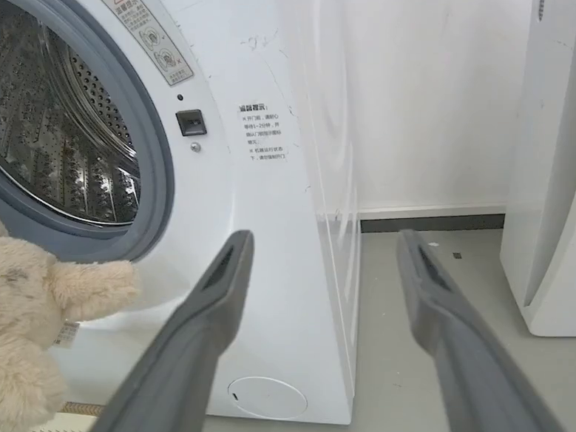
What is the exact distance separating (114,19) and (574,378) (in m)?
0.746

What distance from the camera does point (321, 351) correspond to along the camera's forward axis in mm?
432

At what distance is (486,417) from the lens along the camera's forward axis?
0.192ft

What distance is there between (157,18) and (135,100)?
0.071 meters

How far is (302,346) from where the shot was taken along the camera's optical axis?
1.419 ft

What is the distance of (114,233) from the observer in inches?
20.02

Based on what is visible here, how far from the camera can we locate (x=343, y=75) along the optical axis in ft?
2.150

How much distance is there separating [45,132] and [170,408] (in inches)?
26.13

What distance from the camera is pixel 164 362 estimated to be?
7.0cm

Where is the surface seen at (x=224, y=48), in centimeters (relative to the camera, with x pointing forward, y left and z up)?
(26.6, 4.5, 12.0)

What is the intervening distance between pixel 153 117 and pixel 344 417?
18.21 inches

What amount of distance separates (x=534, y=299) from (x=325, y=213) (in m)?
0.424

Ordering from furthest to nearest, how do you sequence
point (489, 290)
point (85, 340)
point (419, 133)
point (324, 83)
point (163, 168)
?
point (419, 133) > point (489, 290) > point (85, 340) > point (324, 83) > point (163, 168)

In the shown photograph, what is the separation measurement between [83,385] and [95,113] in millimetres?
453

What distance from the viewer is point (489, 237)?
2.721ft

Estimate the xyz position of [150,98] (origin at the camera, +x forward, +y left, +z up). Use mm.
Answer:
(326, 119, 102)

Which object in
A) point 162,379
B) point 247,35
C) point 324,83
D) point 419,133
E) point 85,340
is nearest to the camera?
point 162,379

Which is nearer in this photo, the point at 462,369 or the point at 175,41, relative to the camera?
the point at 462,369

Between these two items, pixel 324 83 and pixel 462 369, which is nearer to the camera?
pixel 462 369

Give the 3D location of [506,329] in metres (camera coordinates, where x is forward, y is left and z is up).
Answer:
(0.617, -0.393, -0.204)

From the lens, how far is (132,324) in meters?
0.476

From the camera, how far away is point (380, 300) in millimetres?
743

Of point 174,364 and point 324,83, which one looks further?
point 324,83
